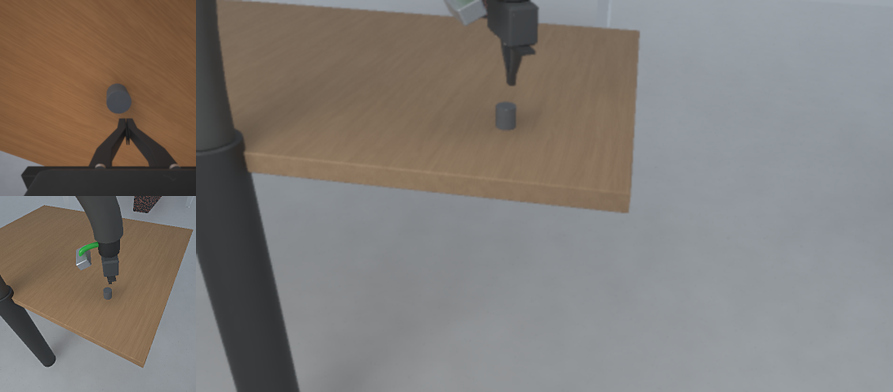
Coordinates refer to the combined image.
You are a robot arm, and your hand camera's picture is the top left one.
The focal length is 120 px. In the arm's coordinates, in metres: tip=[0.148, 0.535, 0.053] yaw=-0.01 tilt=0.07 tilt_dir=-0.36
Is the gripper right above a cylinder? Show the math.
Cylinder: at (118, 99)
Where the gripper would land: (122, 109)
Error right in the picture: about -0.005 m
Error up in the picture: about 0.014 m
Picture right, in the arm's axes = (cos(yaw), sin(yaw)) = (cos(-0.01), sin(-0.01)) = (1.000, -0.010)
Picture up, in the arm's axes = (-sin(yaw), cos(yaw)) = (0.010, 1.000)
Move = error right * picture right + error up * picture up = -0.005 * (1.000, -0.010) + 0.014 * (0.010, 1.000) = (-0.005, 0.014) m
Target = tip + move = (0.148, 0.535) + (-0.005, 0.014) = (0.143, 0.549) m
Distance to move = sqrt((-0.005)^2 + 0.014^2) = 0.015 m
Lined up (within 0.02 m)? 0.015 < 0.02, so yes
